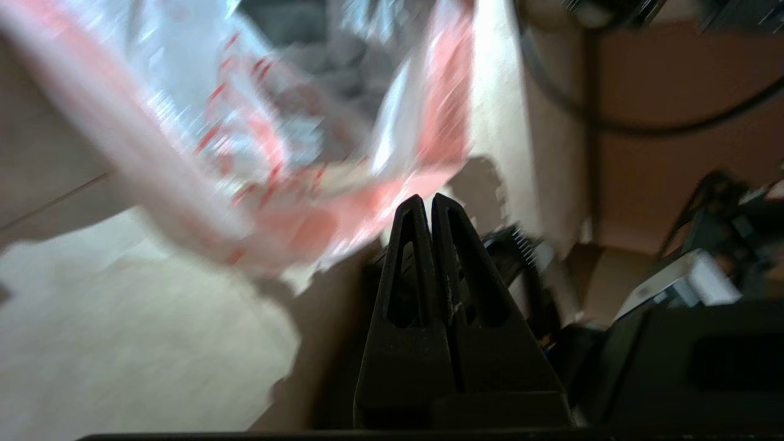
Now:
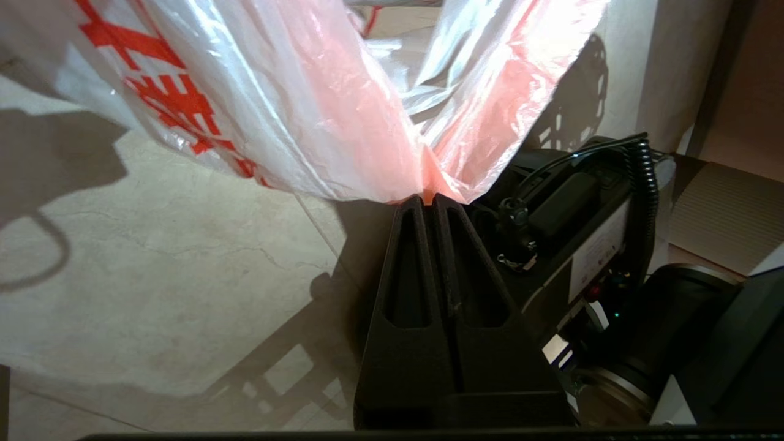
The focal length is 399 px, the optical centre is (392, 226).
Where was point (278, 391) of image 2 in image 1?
out of view
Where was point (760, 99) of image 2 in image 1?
[627, 193]
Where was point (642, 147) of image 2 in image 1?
[515, 235]
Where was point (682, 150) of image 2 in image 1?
[585, 240]
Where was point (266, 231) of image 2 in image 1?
[226, 340]
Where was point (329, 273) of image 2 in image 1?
[285, 379]
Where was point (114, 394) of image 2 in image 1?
out of view
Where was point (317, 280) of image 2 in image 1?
[274, 387]
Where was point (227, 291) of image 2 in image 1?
[188, 403]
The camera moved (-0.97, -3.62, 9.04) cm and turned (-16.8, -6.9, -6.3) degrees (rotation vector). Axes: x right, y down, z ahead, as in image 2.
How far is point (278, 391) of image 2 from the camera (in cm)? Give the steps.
In image 1: out of view, so can't triangulate
Estimated depth ≈ 58.6 cm
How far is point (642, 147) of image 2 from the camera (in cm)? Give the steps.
In image 1: (515, 235)
Lens distortion: small
Corrected for the turn = (515, 235) rotated by (16.8, 6.9, 6.3) degrees = (580, 131)
Disparity in x = 580 − 642 = -62 px
Pixels from centre = 580 − 392 = 188 px
Depth = (focal length × move right − pixels from centre × move ahead) / disparity = (399 × (-0.97) − 188 × 9.04) / (-62) = (-387.03 − 1699.52) / (-62) = -2086.55 / (-62) = 33.7 cm
